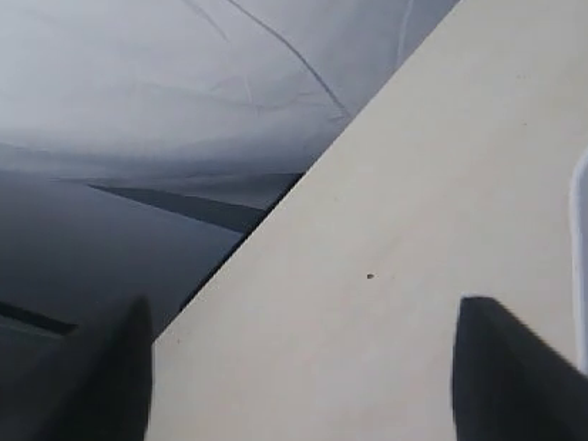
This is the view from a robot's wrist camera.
Q1. Could you work out the distance between the surface at (409, 394) and the surface at (313, 269)? Tell me briefly.
A1. It comes to 0.206 meters.

Q2. Could you work out the distance between the surface at (571, 438) and the surface at (160, 310)? Tell me briefly.
A2. It comes to 1.694 meters.

Q3. Could you work out the distance between the surface at (258, 379) and the surface at (94, 238)? Tell me briefly.
A3. It comes to 0.860 meters.

Q4. i need the depth for the surface at (258, 379)
Tell me briefly.
A4. That's 0.705 meters.

Q5. For the surface at (150, 226) and the surface at (571, 438), how much farther from the camera is the first? Tell me briefly.
A5. About 1.366 meters further away.

Q6. Pick the nearer of the surface at (409, 394) and the surface at (160, 310). Tell me briefly.
A6. The surface at (409, 394) is nearer the lens.

Q7. Estimate the camera's range to the surface at (94, 238). Tell me briefly.
A7. Roughly 1.468 meters.

